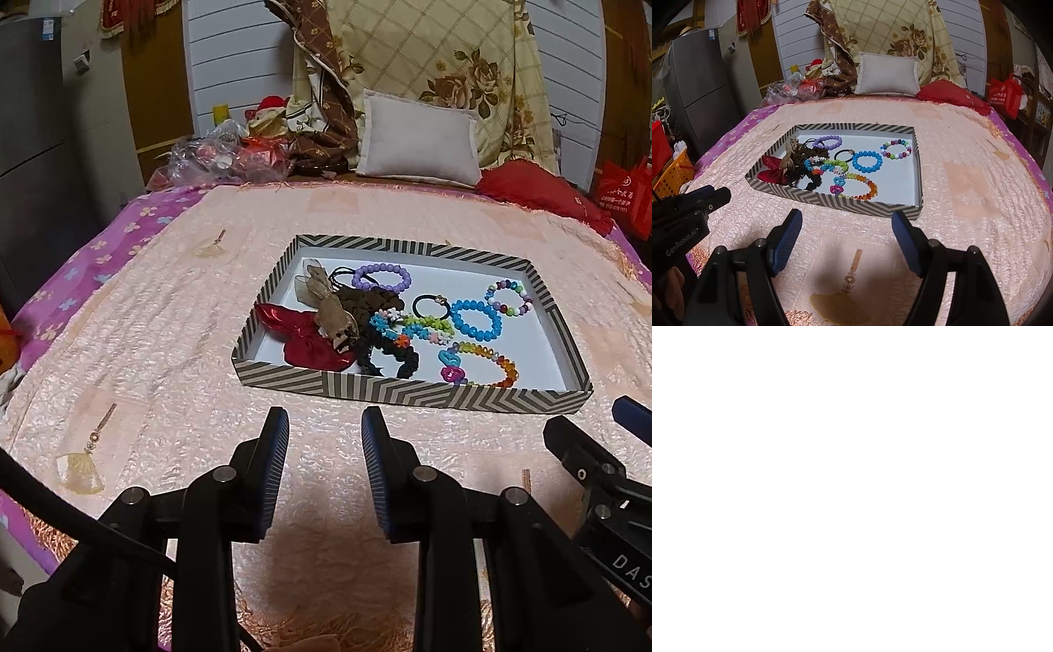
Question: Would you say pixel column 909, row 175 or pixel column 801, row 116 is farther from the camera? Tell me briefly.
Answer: Pixel column 801, row 116.

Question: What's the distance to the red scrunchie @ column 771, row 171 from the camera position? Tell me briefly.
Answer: I'd estimate 11.1 in.

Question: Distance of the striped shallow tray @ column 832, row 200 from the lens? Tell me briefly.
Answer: About 8.5 in from the camera.

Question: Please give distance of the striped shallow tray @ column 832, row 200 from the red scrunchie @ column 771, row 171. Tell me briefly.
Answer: 6.0 in

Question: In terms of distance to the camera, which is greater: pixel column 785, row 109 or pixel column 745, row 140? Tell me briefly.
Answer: Pixel column 785, row 109 is the more distant one.

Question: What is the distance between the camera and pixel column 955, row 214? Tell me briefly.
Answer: It's 7.5 in away.

